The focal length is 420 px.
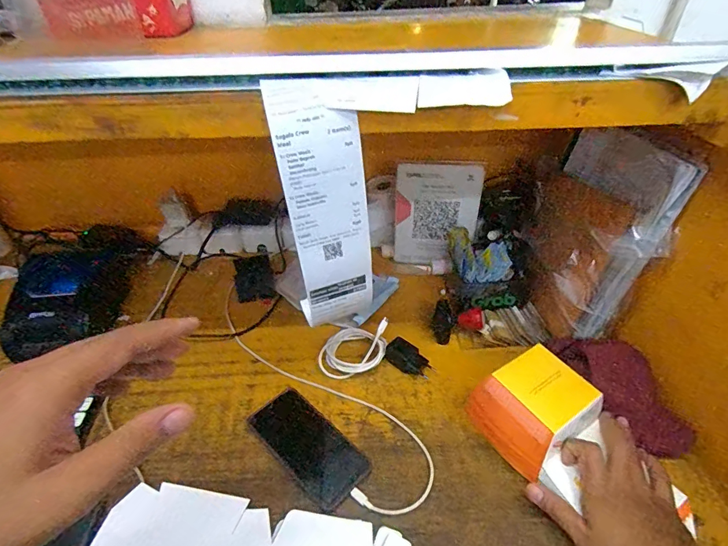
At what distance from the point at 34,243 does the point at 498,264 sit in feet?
2.843

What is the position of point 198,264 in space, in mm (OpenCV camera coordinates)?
(-315, -16, 781)

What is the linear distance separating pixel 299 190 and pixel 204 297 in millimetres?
413

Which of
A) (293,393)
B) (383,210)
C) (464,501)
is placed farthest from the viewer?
(383,210)

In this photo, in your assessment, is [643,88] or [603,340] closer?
[643,88]

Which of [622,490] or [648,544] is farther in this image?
[622,490]

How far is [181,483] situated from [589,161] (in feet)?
2.281

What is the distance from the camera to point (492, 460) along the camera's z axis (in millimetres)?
517

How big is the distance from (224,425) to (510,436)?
0.359 meters

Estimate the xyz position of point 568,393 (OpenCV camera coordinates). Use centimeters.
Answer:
(23.1, 13.6, 48.0)

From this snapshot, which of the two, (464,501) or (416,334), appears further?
(416,334)

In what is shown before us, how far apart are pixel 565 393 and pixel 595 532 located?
13.5 centimetres

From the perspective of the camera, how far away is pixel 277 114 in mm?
363

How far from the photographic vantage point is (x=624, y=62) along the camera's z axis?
39.6cm

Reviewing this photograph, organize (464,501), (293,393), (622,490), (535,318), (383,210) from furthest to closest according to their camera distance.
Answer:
1. (383,210)
2. (535,318)
3. (293,393)
4. (464,501)
5. (622,490)

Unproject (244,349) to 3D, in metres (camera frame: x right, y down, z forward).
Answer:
(-0.187, 0.119, 0.647)

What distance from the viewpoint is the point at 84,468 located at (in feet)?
0.669

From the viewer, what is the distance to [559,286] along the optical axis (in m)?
0.606

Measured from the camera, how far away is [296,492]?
0.483 m

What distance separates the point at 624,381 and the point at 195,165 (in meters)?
0.809

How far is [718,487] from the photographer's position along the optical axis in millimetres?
465

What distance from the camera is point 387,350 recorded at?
0.621 metres

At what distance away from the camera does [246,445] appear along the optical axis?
531 mm
